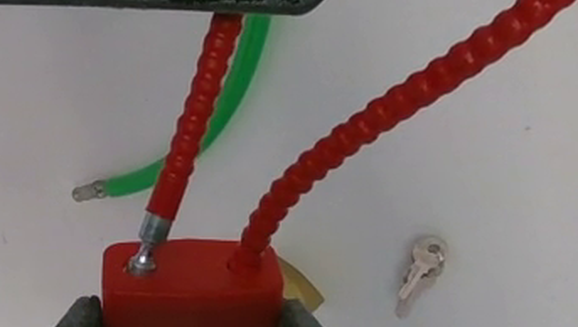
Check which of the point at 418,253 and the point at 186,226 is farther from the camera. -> The point at 186,226
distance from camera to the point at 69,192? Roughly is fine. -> About 46 cm
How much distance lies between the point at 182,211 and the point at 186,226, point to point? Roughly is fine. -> About 1 cm
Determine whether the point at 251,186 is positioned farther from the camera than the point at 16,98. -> No
